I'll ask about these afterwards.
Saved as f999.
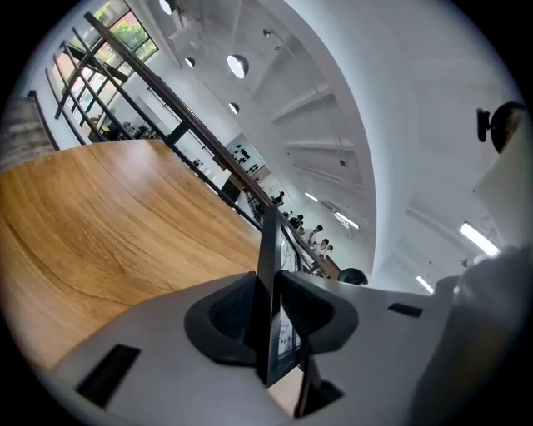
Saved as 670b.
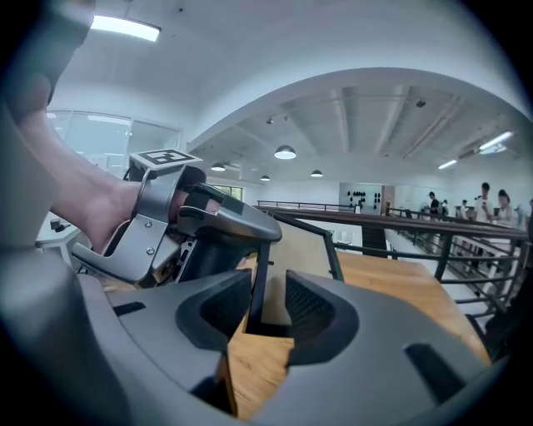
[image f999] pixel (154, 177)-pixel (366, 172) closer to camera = pixel (154, 177)
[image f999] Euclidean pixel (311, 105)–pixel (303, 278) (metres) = 3.922
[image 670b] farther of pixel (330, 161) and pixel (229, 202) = pixel (330, 161)
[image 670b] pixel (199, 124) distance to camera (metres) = 1.829
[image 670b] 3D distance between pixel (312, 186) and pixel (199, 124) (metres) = 5.291
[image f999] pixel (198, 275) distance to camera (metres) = 0.263
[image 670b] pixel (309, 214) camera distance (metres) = 0.910
